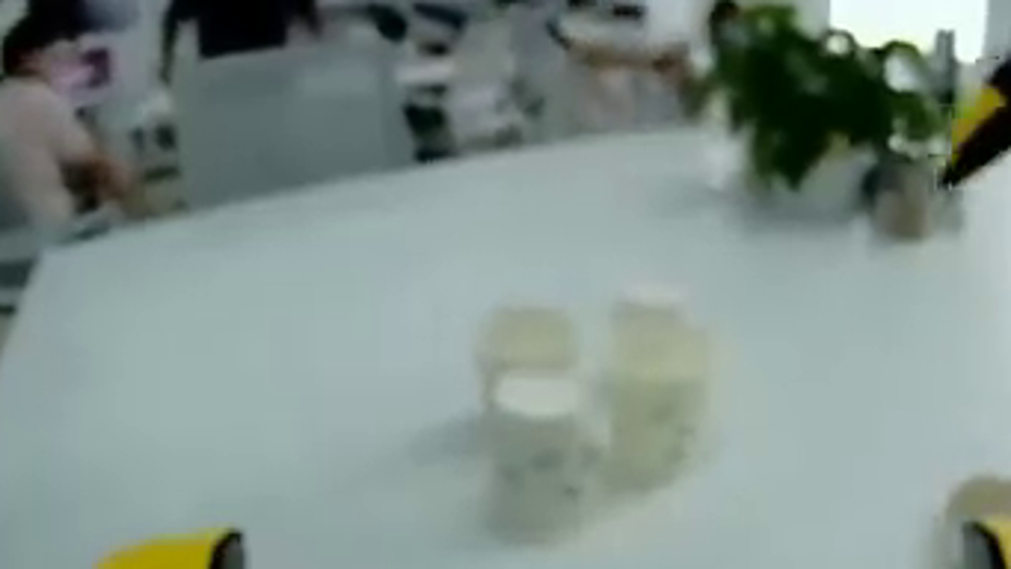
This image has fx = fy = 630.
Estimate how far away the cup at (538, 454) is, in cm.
34.7
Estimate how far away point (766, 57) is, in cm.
81.0
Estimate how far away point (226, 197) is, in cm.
97.3
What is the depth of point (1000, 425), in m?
0.420
